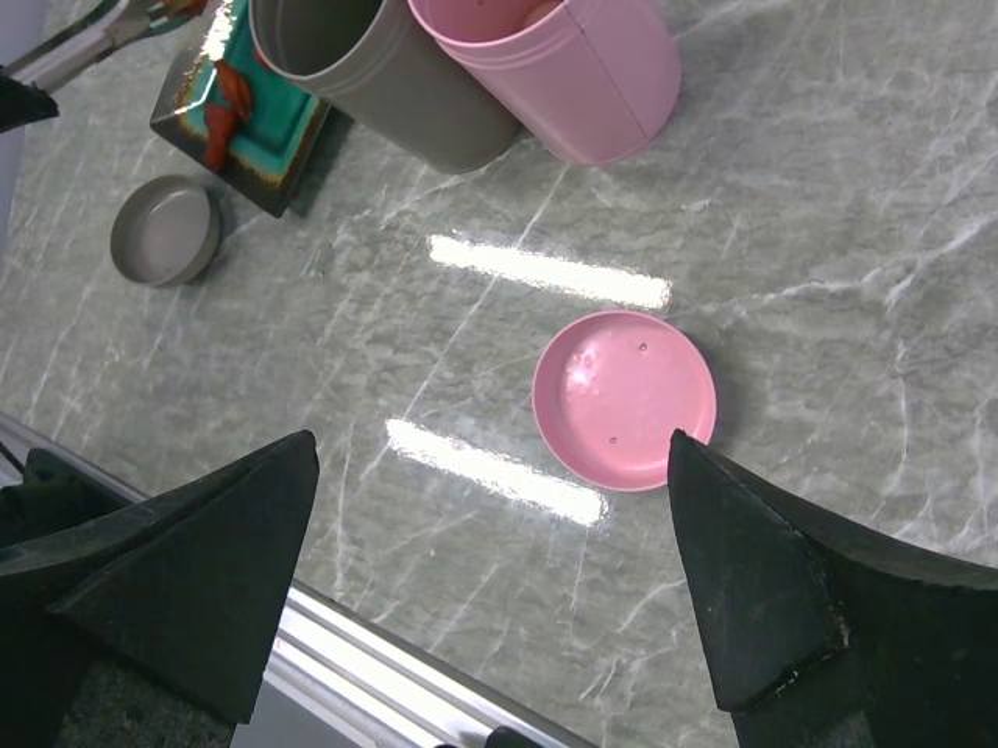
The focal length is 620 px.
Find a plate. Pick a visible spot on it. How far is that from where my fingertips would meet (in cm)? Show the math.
Where the fingertips would meet: pixel (488, 447), depth ≈ 14.9 cm
Plate: pixel (621, 381), depth ≈ 38.9 cm
Ahead = object depth - fingertip depth = 38.9 - 14.9 = 24.0 cm
Right of the fingertips ≈ 7.5 cm
Down from the fingertips ≈ -1.2 cm
Distance = sqrt(ahead^2 + right^2 + down^2) = sqrt(24.0^2 + 7.5^2 + (-1.2)^2) = 25.2 cm
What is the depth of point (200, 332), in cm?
57.9
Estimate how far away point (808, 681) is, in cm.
7.8
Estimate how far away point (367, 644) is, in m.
0.481
